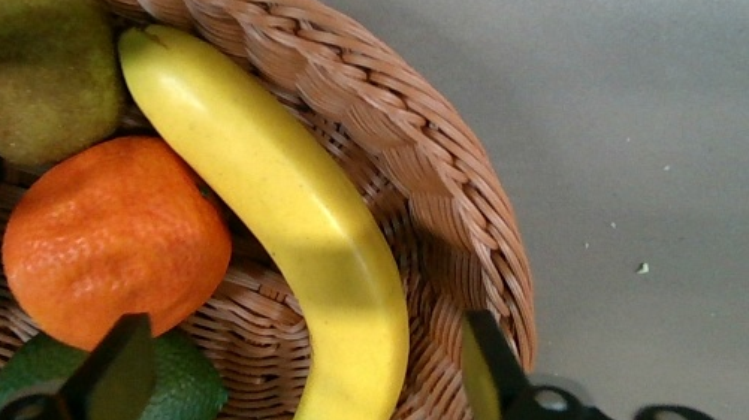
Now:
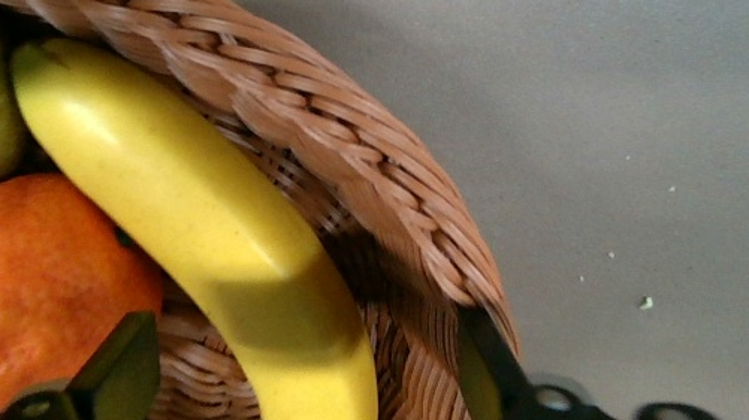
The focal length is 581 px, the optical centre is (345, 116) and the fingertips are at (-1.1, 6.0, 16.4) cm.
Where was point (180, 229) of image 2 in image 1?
[254, 181]
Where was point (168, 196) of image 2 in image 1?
[246, 154]
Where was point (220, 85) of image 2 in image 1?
[291, 64]
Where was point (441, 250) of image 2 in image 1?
[472, 201]
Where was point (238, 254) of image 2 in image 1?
[300, 204]
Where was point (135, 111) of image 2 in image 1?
[220, 84]
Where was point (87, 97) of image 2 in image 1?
[183, 72]
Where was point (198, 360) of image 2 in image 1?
[252, 305]
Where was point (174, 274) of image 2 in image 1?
[246, 219]
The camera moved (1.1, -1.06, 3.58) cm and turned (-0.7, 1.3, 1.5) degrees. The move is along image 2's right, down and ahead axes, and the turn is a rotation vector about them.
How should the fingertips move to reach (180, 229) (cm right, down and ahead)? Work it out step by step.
Same point in image 1: (254, 181)
Lens distortion: small
Corrected for the turn = (254, 181) rotated by (0.7, -1.3, -1.5) degrees = (242, 177)
Shift in x = 242 - 180 = 62 px
Pixels from centre = 242 - 345 = -103 px
Depth = (focal length * move right - pixels from centre * move ahead) / shift = (581 * 1.1 - (-103) * 3.58) / 62 = (639.1 - (-368.74)) / 62 = 1007.84 / 62 = 16.3 cm
Right of the camera = (x - centre x) * depth / focal length = (180 - 345) * 16.3 / 581 = -4.6 cm
Down from the camera = (y - centre y) * depth / focal length = (229 - 116) * 16.3 / 581 = 3.2 cm
From the fingertips = (right, down, depth) - fingertips = (-4.6, 3.2, 16.3) - (-1.1, 6.0, 16.4) = (-3.5, -2.8, -0.1) cm
Would the fingertips close on that exact spot? no
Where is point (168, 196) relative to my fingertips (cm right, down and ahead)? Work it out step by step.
Same point in image 1: (246, 154)
Lens distortion: small
Corrected for the turn = (246, 154) rotated by (0.7, -1.3, -1.5) degrees = (233, 150)
Shift in x = 233 - 168 = 65 px
Pixels from centre = 233 - 345 = -112 px
Depth = (focal length * move right - pixels from centre * move ahead) / shift = (581 * 1.1 - (-112) * 3.58) / 65 = (639.1 - (-400.96)) / 65 = 1040.06 / 65 = 16.0 cm
Right of the camera = (x - centre x) * depth / focal length = (168 - 345) * 16.0 / 581 = -4.9 cm
Down from the camera = (y - centre y) * depth / focal length = (196 - 116) * 16.0 / 581 = 2.2 cm
From the fingertips = (right, down, depth) - fingertips = (-4.9, 2.2, 16.0) - (-1.1, 6.0, 16.4) = (-3.8, -3.8, -0.4) cm
Would the fingertips close on that exact spot? no
